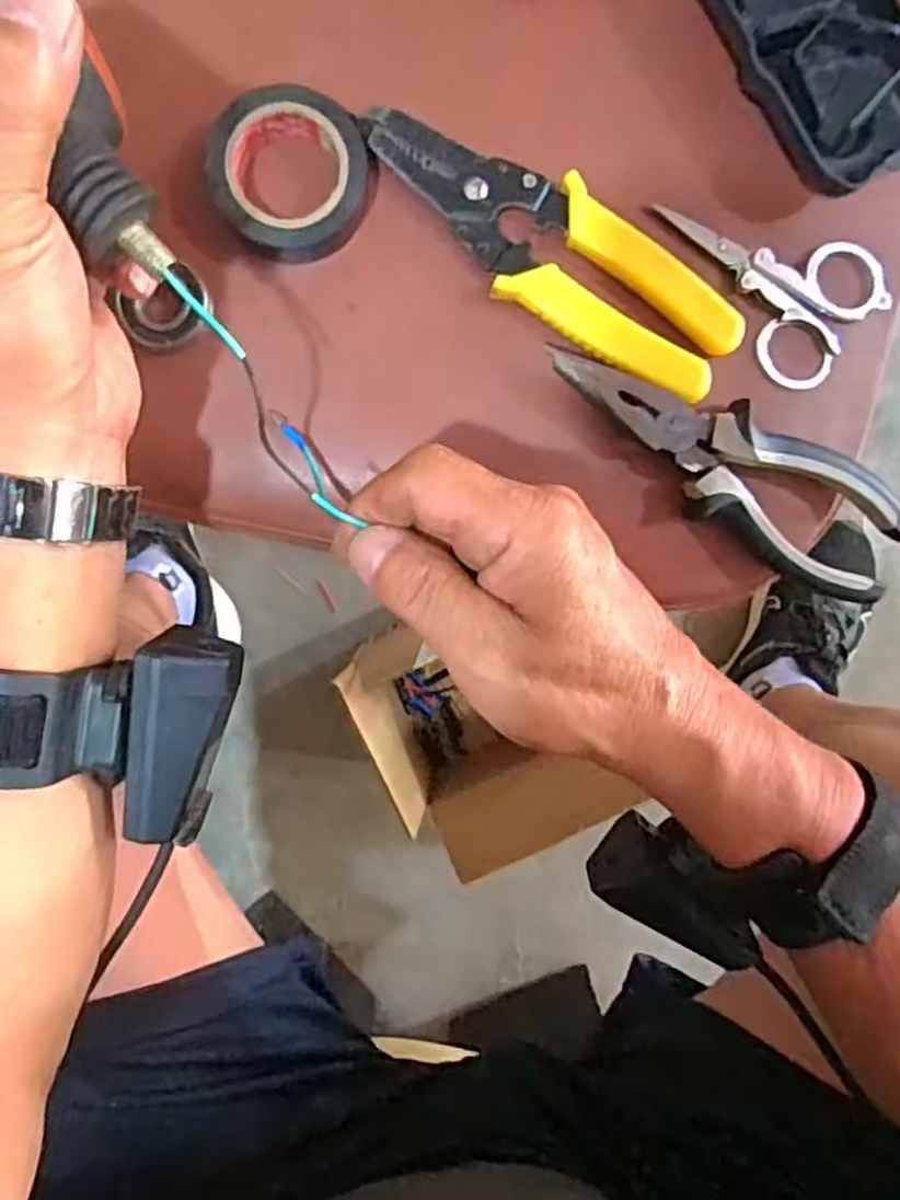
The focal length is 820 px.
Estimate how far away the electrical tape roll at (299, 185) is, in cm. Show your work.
Edge pixels: (290, 84), (291, 264)
Actual size ≈ 6.6 cm
Size in the image = √((291 − 290)² + (264 − 84)²) = 180 px
Depth = focal length × actual size ÷ size in the image = 820 × 6.6 ÷ 180 = 30.1 cm
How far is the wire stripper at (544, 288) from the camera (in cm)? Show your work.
Edge pixels: (370, 110), (705, 394)
Actual size ≈ 16.6 cm
Size in the image = √((705 − 370)² + (394 − 110)²) = 439 px
Depth = focal length × actual size ÷ size in the image = 820 × 16.6 ÷ 439 = 31.0 cm
